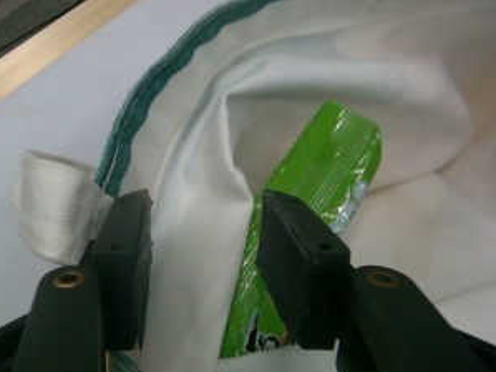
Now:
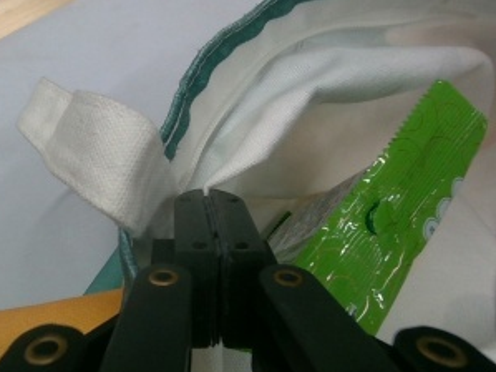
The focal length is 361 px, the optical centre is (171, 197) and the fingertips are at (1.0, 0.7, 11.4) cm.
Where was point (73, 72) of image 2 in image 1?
[72, 119]
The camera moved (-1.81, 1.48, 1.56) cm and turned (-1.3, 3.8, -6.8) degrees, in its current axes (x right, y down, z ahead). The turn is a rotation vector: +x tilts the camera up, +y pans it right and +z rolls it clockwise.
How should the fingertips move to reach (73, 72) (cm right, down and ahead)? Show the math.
Match in image 1: (72, 119)
Lens distortion: small
With the camera's turn undone = (72, 119) rotated by (1.3, -3.8, 6.8) degrees = (56, 96)
Disparity in y = 96 - 72 = 24 px
Pixels from centre = 96 - 197 = -101 px
Depth = (focal length * move down - pixels from centre * move ahead) / disparity = (361 * 1.48 - (-101) * 1.56) / 24 = (534.28 - (-157.56)) / 24 = 691.84 / 24 = 28.8 cm
Right of the camera = (x - centre x) * depth / focal length = (73 - 171) * 28.8 / 361 = -7.8 cm
Down from the camera = (y - centre y) * depth / focal length = (72 - 197) * 28.8 / 361 = -10.0 cm
Offset = (right, down, depth) - fingertips = (-7.8, -10.0, 28.8) - (1.0, 0.7, 11.4) = (-8.8, -10.7, 17.4) cm
Between the fingers? no
